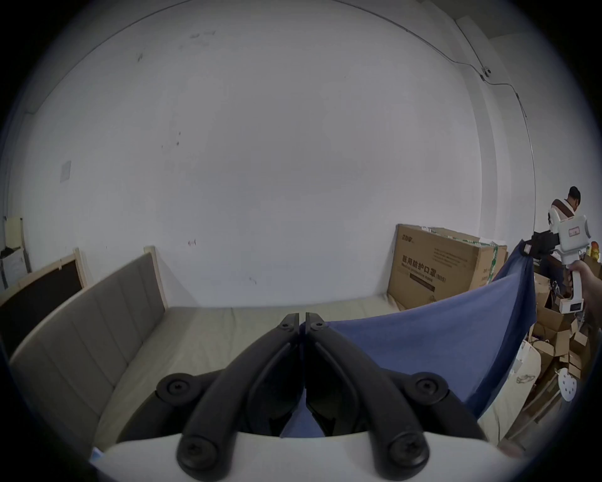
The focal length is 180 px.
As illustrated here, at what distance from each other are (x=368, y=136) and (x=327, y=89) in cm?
38.3

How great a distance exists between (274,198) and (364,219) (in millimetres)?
543

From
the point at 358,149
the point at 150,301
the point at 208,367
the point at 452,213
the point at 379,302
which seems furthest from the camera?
the point at 452,213

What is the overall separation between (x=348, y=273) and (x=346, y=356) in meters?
1.07

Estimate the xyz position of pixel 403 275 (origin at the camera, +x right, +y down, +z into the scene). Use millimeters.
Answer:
(666, 216, 1022)

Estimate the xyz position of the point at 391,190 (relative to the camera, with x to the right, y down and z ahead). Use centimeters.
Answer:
(57.9, -32.8, 102.8)

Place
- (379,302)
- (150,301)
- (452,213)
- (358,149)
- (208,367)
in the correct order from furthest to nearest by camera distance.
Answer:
(452,213), (379,302), (358,149), (150,301), (208,367)

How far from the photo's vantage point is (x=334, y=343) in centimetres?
7.4

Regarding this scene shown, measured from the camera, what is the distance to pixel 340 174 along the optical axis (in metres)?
0.94

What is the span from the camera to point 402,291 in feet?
3.38

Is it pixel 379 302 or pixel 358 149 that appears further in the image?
pixel 379 302

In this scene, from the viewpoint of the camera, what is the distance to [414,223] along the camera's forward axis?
44.41 inches

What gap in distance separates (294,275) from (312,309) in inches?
9.06

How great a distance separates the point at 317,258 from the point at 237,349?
63.8 centimetres

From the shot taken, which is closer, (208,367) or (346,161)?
(208,367)

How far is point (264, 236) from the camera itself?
0.93 metres

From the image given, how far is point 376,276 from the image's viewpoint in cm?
114.6

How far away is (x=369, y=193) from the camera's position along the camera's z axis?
1.00 m

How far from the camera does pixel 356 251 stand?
1.07m

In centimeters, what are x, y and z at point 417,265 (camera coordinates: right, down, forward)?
(69.1, 14.1, 90.8)

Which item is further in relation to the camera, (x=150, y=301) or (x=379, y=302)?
(x=379, y=302)

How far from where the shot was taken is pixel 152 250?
78.1cm

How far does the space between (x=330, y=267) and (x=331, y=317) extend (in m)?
0.29
